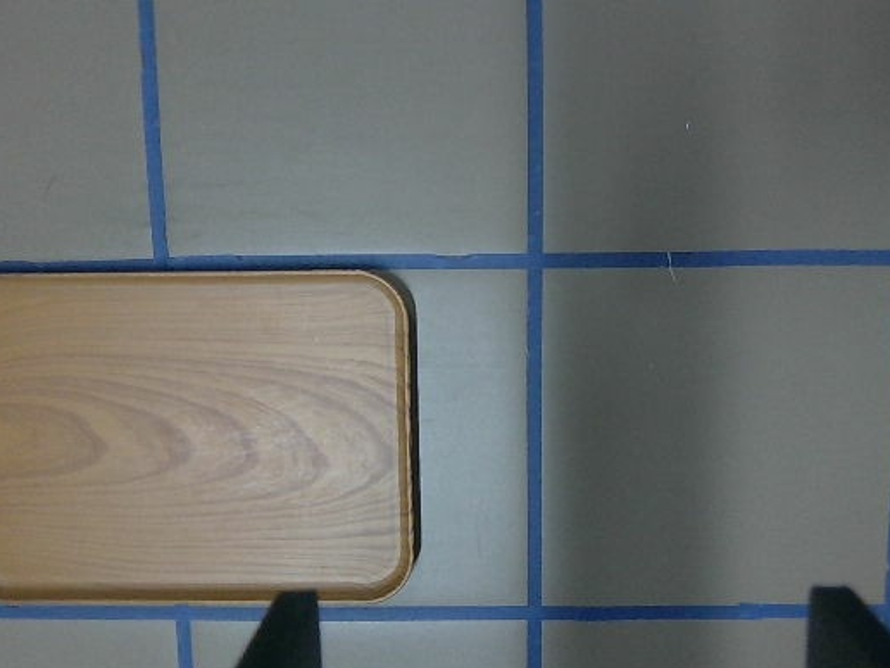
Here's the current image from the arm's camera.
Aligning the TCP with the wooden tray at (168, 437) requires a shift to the left.
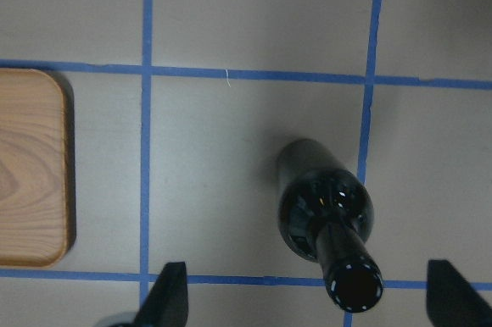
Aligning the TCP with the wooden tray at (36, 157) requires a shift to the left.
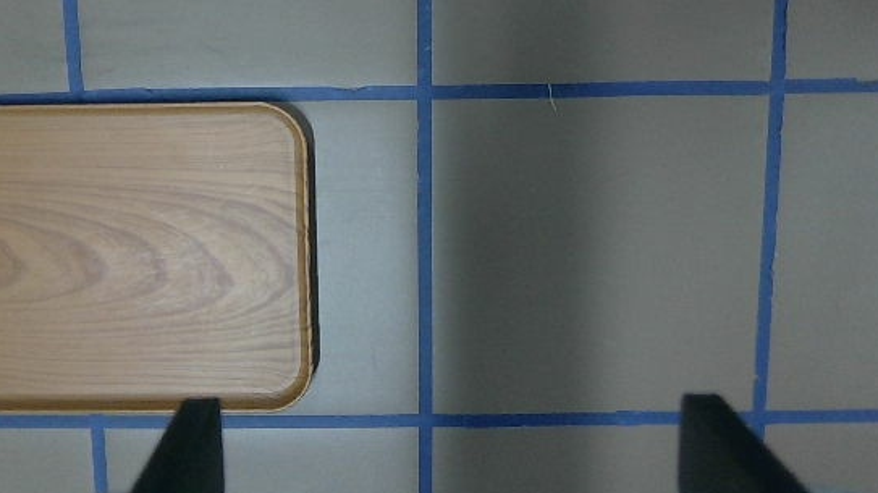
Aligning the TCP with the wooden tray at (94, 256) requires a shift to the left.
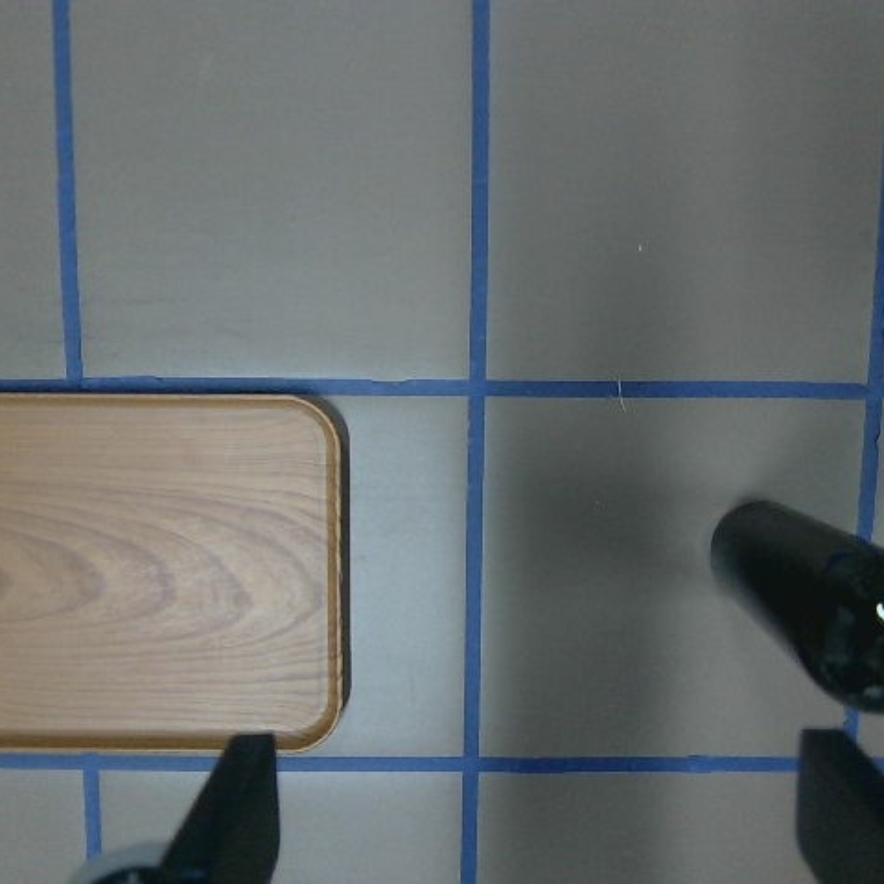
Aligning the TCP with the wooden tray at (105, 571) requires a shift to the left.
